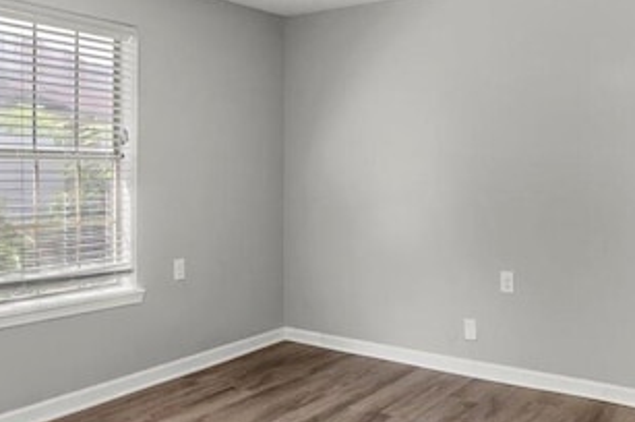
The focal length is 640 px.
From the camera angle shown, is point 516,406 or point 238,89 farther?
point 238,89

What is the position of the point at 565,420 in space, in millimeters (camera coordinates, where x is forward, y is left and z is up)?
(3500, -1329, -1119)

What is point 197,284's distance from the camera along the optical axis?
4374 mm

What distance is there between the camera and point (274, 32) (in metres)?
4.95

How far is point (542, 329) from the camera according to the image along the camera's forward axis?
401cm

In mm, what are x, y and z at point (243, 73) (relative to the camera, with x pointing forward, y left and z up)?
(4667, 547, 1014)

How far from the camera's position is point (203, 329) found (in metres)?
4.44

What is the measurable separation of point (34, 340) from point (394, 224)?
2.42 m

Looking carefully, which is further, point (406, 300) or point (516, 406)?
point (406, 300)

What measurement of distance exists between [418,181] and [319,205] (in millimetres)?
849

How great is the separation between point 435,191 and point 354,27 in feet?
4.44

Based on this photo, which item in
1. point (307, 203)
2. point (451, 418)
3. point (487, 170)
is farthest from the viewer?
point (307, 203)

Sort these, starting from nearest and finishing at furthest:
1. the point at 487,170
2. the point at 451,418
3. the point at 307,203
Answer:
the point at 451,418 < the point at 487,170 < the point at 307,203

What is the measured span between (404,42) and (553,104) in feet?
3.69

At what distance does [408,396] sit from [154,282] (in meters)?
1.71

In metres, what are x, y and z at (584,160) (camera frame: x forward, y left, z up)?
(3.83, -1.59, 0.31)

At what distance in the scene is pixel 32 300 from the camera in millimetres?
3457

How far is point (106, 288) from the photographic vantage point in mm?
3855

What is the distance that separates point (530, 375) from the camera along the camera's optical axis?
4055 millimetres

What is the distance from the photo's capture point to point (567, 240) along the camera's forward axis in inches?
154

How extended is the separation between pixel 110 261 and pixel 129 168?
22.6 inches

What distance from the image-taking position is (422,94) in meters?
4.40

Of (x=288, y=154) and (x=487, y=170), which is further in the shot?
(x=288, y=154)
